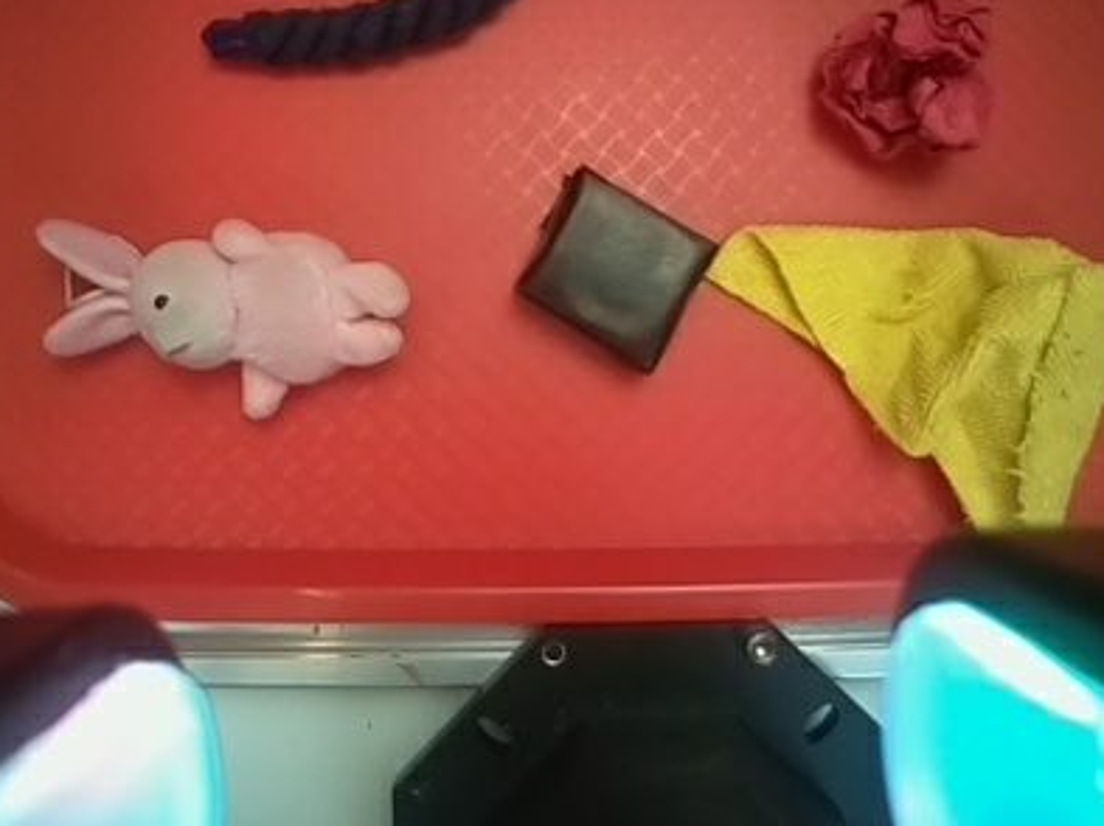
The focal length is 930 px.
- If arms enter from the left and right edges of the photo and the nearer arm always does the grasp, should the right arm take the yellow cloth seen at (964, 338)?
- Yes.
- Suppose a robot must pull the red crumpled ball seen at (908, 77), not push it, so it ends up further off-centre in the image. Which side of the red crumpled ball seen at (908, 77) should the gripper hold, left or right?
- Right.
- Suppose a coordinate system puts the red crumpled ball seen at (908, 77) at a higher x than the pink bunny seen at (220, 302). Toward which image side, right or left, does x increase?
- Right.
